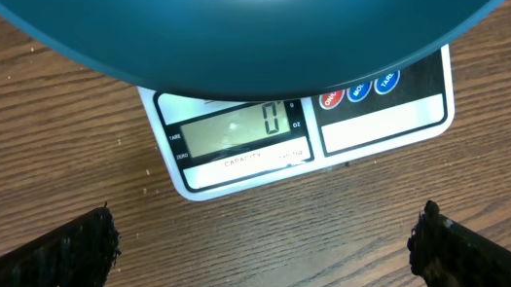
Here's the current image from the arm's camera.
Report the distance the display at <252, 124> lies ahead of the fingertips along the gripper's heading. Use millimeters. 69 millimeters.
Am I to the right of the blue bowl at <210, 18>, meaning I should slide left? Yes
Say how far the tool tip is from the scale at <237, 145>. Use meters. That's about 0.069 meters.
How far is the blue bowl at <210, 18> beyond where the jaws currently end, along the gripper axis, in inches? 2.5 inches from the fingertips.
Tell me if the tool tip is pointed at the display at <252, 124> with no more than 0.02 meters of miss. Yes
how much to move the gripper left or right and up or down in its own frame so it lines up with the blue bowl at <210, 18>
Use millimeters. Move the gripper 24 millimeters left and 51 millimeters up.
